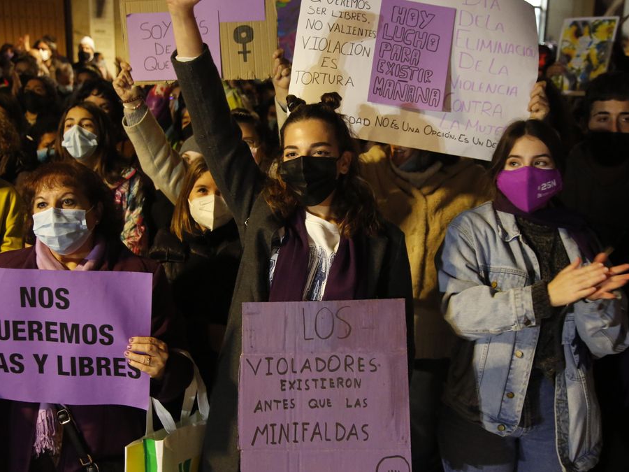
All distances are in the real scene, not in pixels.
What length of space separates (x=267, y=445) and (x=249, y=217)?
31.1 inches

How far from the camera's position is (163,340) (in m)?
2.46

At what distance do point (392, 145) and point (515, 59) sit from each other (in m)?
0.70

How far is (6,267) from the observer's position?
2.51 meters

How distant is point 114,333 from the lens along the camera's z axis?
93.5 inches

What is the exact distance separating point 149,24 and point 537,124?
2.15m

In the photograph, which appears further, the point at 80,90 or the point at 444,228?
the point at 80,90

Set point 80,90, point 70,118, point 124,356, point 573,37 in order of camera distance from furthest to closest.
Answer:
1. point 573,37
2. point 80,90
3. point 70,118
4. point 124,356

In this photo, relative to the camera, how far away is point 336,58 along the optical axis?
3.26 metres

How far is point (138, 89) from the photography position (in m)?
3.51

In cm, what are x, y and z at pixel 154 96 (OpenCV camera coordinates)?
(-136, -119, 591)

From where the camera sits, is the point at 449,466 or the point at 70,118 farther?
the point at 70,118

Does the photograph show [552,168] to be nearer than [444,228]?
Yes

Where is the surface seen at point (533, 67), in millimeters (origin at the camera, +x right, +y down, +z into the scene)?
(1028, -790, 3251)

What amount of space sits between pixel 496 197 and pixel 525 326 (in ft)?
1.80

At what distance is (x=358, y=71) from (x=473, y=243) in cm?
111

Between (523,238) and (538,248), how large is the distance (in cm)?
7

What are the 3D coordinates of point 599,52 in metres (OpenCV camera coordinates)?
(3.05, -1.96, 7.40)

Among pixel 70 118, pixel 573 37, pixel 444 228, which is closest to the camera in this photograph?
pixel 444 228

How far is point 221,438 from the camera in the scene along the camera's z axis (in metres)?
2.39

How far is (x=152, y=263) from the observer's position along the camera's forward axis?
2.57m

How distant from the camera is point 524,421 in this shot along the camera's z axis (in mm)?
2537

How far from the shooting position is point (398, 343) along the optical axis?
2.26 metres
